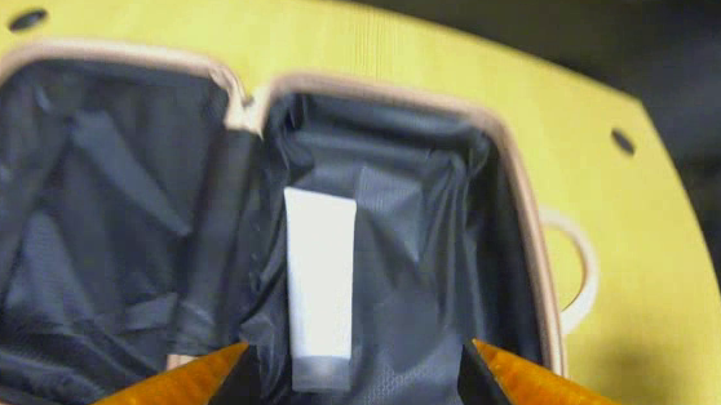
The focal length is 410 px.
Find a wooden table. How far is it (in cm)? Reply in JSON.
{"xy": [386, 38], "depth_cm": 47.7}
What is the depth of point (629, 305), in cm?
36.0
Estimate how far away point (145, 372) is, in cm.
17.0
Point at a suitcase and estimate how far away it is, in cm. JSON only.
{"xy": [63, 231], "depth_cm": 19.8}
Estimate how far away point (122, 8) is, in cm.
37.6
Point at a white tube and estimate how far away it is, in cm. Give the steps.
Location: (319, 268)
Opposite edges: (288, 289), (353, 289)
Size in the image = 353 − 288 = 65 px
Actual size ≈ 4.4 cm
Distance from the camera = focal length × actual size ÷ size in the image = 410 × 4.4 ÷ 65 = 27.8 cm
